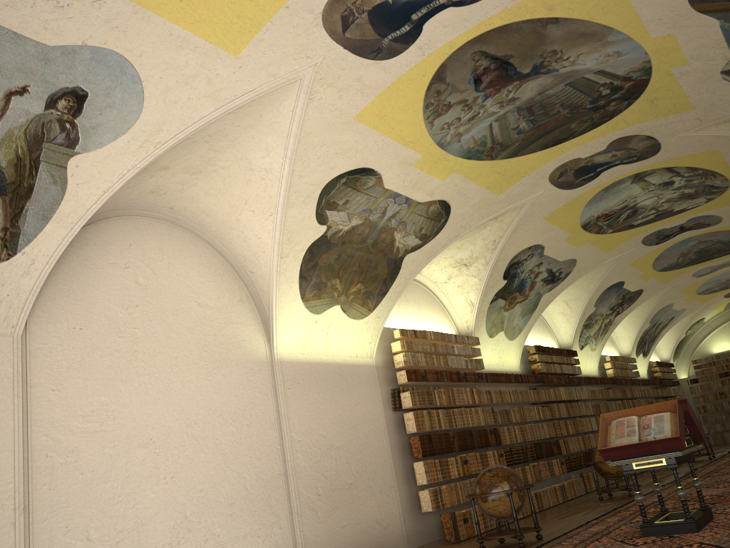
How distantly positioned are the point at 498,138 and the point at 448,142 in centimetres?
113

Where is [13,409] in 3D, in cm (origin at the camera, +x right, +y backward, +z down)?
(-450, -809, 158)

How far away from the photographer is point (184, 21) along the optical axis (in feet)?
25.1

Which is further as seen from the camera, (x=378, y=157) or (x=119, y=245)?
(x=378, y=157)

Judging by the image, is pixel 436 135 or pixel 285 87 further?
pixel 436 135

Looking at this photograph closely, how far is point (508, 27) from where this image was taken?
9.23m

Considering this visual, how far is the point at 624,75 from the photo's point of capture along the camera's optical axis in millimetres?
10780

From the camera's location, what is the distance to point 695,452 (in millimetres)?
32402

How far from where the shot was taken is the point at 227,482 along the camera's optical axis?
1042 centimetres

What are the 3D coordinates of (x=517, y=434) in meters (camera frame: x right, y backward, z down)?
(4.32, -17.84, 4.18)

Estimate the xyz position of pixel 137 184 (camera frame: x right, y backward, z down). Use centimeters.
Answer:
(-352, -980, -158)

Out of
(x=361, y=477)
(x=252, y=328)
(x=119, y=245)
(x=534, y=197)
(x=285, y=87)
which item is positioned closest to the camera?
(x=285, y=87)

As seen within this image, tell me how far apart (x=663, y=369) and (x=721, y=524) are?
2640 centimetres

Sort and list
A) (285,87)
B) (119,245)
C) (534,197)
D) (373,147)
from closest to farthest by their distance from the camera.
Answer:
(285,87)
(119,245)
(373,147)
(534,197)

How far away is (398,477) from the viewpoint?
1404cm

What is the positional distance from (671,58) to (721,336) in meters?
31.5

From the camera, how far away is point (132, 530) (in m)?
8.92

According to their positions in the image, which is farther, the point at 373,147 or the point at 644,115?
the point at 644,115

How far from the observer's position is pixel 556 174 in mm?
14463

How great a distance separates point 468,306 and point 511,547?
7770 millimetres

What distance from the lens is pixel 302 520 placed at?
37.2ft

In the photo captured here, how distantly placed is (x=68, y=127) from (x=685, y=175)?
14128mm

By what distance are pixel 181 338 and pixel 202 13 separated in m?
5.23
